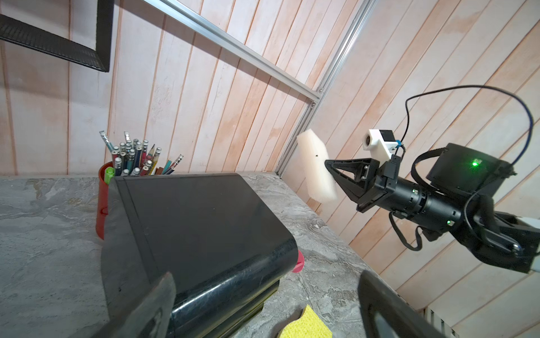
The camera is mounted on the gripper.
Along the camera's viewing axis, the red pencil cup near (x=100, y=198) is 12.0 inches out.
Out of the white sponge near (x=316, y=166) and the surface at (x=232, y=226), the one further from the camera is the white sponge near (x=316, y=166).
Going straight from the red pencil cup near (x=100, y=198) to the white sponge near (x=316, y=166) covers 13.8 inches.
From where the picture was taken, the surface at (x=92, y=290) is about 10.8 inches away.
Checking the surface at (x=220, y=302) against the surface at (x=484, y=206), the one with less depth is the surface at (x=220, y=302).
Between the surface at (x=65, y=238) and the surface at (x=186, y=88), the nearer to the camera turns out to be the surface at (x=65, y=238).
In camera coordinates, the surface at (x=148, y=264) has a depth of 6.3 inches.
